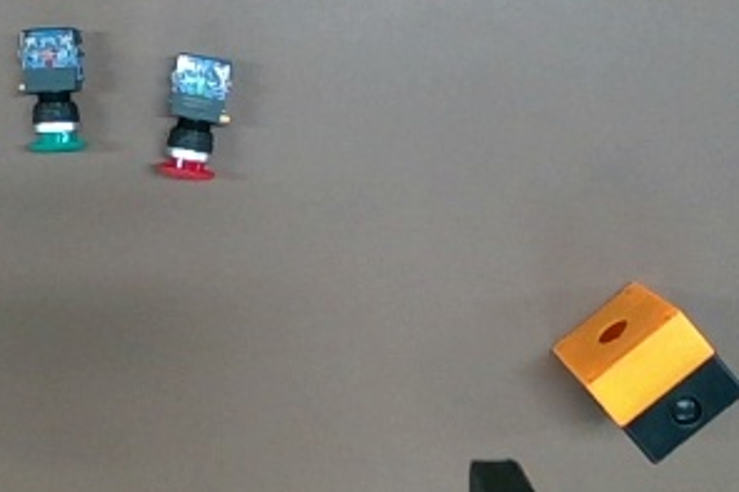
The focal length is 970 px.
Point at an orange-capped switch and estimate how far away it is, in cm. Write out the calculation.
Location: (640, 355)
Opposite edges: (601, 310), (697, 428)
Apparent span = sqrt((697 - 601)^2 + (428 - 310)^2) = 152 px
Actual span ≈ 8.9 cm
Distance = focal length * actual span / apparent span = 970 * 8.9 / 152 = 56.8 cm
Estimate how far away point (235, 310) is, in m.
0.646
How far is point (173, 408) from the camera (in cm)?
65.3
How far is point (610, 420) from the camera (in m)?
0.647
